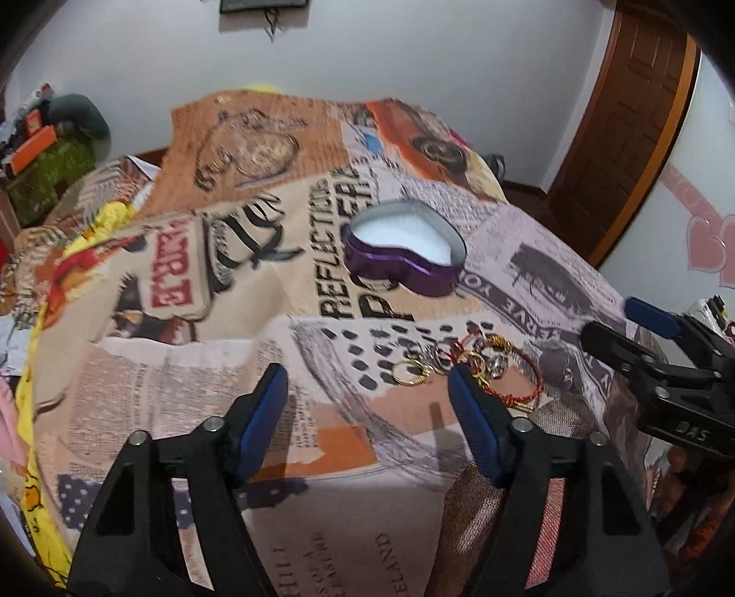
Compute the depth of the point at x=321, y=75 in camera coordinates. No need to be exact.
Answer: 104 centimeters
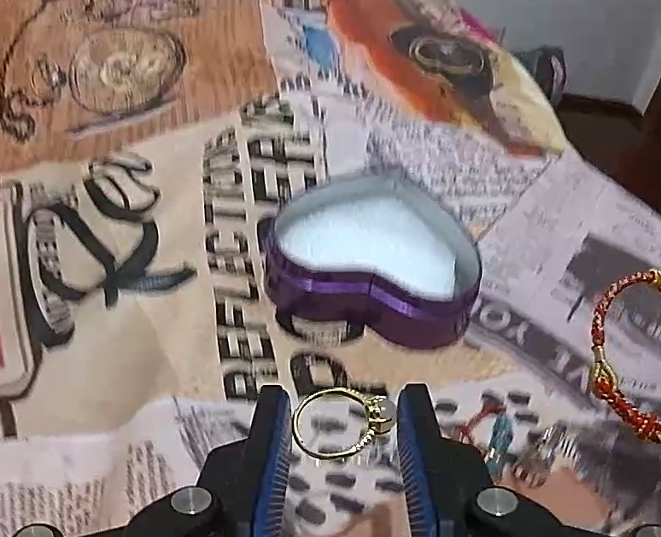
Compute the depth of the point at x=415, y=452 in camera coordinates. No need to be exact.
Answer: 9 centimeters
